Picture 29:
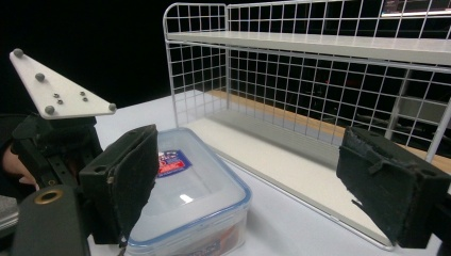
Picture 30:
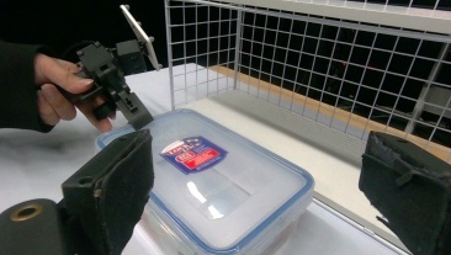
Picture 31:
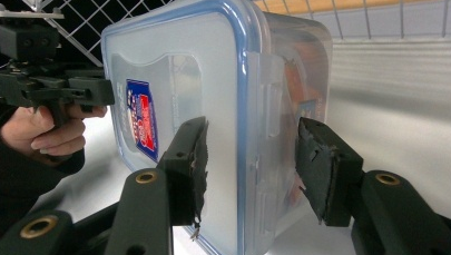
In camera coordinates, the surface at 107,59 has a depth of 21.9 centimetres.
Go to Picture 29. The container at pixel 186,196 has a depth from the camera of 22.2 centimetres.
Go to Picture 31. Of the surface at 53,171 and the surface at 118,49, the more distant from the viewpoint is the surface at 53,171.
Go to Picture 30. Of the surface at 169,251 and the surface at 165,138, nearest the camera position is the surface at 169,251.
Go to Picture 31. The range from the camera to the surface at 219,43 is 8.5 centimetres.
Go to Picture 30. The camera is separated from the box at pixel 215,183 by 21.6 centimetres.
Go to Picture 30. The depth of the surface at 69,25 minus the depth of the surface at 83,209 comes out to 55.6 centimetres.
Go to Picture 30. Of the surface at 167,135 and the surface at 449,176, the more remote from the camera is the surface at 167,135.
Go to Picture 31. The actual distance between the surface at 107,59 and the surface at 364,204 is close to 22.7 centimetres.
